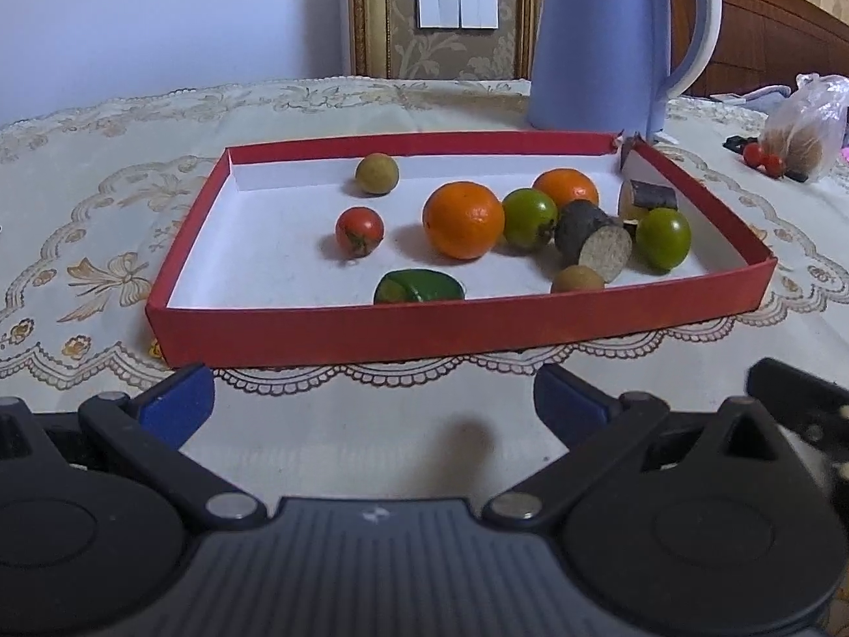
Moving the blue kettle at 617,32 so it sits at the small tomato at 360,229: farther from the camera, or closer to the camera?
closer
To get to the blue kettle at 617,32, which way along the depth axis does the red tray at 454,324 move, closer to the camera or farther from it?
farther
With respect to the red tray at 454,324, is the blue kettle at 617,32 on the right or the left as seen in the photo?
right
